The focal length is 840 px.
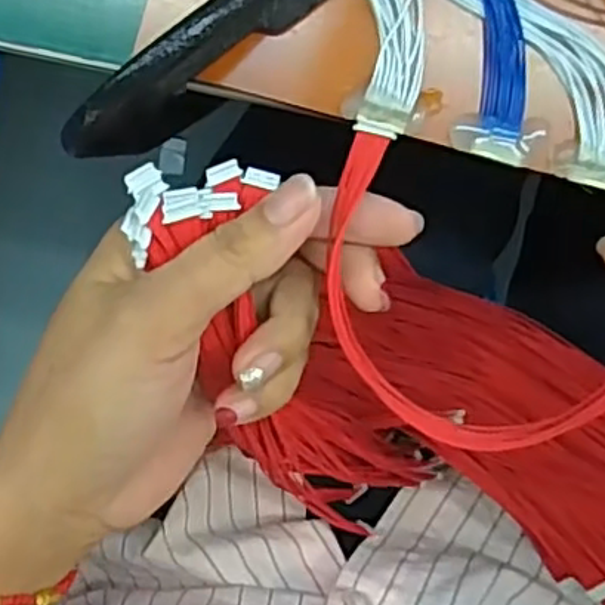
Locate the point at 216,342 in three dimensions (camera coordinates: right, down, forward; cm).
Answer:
(-2.8, 1.3, 27.5)

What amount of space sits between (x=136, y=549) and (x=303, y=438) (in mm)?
107

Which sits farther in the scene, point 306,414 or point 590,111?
point 306,414

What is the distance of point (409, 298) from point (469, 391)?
0.049m

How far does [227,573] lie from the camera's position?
1.235 ft

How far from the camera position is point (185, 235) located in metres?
0.255

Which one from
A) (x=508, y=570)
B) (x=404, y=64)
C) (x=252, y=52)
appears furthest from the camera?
(x=508, y=570)

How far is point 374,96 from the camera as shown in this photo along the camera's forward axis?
25.0cm

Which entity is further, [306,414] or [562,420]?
[306,414]

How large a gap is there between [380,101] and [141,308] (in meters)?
0.094

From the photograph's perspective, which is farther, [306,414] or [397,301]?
[397,301]

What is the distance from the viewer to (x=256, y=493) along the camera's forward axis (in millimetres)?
404

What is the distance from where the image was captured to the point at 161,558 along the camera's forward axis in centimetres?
37.1

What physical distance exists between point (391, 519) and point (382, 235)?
0.198 meters

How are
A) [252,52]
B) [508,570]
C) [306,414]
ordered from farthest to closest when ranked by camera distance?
[508,570] > [306,414] > [252,52]

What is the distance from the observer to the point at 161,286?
245mm

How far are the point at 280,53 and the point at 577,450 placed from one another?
22.2 cm

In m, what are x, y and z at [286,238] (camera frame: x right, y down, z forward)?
(-0.005, -0.019, 0.253)

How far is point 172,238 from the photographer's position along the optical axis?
0.254 metres

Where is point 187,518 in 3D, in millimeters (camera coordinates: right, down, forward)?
(-52, 95, 382)

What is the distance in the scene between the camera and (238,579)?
14.83 inches

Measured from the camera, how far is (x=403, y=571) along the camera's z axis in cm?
38.4

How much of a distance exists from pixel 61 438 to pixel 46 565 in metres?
0.063
